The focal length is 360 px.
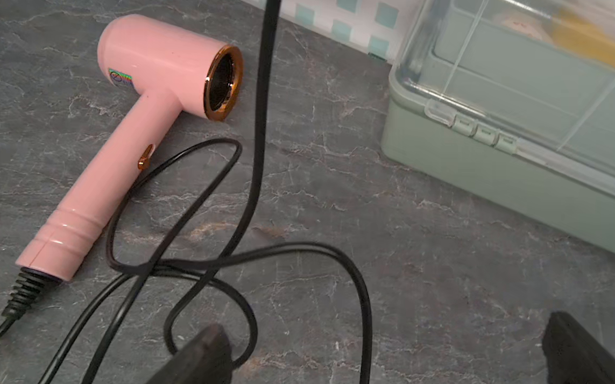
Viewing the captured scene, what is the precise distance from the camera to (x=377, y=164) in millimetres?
395

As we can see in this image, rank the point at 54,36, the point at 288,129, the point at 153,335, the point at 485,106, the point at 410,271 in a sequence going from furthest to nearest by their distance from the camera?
the point at 54,36
the point at 288,129
the point at 410,271
the point at 153,335
the point at 485,106

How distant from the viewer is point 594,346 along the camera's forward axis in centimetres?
7.3

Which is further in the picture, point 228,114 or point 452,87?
point 228,114

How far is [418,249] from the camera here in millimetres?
349

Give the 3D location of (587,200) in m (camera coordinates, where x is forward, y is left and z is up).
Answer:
(0.295, -0.260, -0.009)

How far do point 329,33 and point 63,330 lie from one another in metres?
0.44

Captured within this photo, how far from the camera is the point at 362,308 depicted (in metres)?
0.32

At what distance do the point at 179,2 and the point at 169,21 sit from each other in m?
0.04

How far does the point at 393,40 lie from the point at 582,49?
0.31m

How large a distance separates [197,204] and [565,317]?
32.0 centimetres

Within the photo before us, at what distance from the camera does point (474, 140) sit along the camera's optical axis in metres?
0.29

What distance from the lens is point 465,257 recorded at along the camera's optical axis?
0.35 m

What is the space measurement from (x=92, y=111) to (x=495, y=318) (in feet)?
1.43

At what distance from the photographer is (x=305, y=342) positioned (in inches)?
12.08

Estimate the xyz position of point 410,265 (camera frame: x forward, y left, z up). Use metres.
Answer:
(0.341, -0.100, -0.065)

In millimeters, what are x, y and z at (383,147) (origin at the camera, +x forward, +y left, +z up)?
(384, -84, 46)

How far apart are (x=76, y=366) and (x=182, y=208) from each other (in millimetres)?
122

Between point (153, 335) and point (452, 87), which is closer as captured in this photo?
point (452, 87)

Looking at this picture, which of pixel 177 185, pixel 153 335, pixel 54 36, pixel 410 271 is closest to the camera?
pixel 153 335

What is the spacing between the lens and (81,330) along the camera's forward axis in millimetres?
309

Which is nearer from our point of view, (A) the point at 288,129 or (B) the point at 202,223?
(B) the point at 202,223

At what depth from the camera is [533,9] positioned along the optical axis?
0.22 meters
